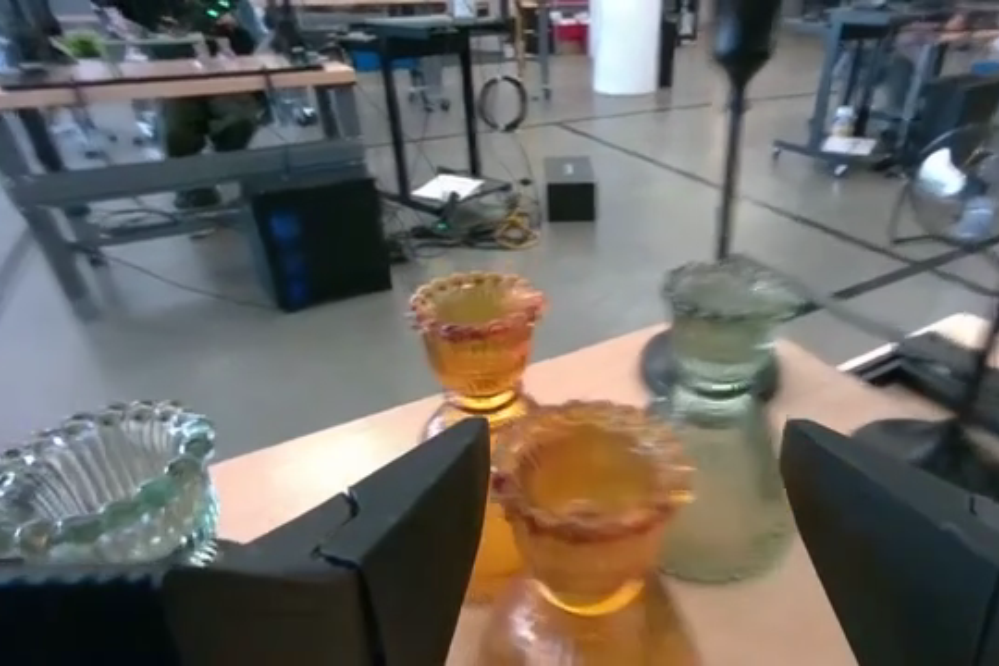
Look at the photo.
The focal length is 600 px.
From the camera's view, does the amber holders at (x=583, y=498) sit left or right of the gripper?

Left.

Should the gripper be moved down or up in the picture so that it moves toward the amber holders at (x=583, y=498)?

Down.

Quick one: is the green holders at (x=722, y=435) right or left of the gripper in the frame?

Right.

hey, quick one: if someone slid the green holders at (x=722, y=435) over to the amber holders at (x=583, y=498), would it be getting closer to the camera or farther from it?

Closer.

